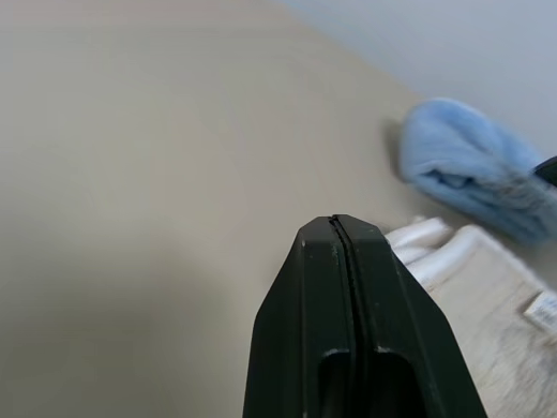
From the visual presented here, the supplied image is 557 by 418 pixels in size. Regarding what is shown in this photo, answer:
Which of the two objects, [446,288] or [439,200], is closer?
[446,288]

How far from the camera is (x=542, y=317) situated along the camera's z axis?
22.3 centimetres

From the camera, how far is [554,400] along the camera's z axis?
0.19 metres

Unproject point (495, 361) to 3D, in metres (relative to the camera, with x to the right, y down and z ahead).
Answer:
(0.101, 0.071, 0.196)

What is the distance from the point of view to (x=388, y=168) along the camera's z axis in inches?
14.25

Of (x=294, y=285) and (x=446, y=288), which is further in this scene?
(x=446, y=288)

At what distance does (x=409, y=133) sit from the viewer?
35.9cm

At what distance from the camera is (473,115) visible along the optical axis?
368mm

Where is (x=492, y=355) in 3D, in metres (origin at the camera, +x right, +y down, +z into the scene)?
(0.101, 0.069, 0.198)

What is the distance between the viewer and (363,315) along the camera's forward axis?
0.06m

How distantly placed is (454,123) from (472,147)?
2.8 cm

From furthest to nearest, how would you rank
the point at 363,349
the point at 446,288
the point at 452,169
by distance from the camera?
1. the point at 452,169
2. the point at 446,288
3. the point at 363,349

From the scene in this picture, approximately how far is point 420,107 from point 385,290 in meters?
0.34

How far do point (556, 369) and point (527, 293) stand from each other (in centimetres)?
4.5

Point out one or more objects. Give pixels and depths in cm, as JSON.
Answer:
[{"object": "towel", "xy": [501, 325], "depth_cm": 21.6}]

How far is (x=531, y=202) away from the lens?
33.5 cm

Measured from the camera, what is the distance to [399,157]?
1.193 feet

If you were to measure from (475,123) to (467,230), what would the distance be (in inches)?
6.07
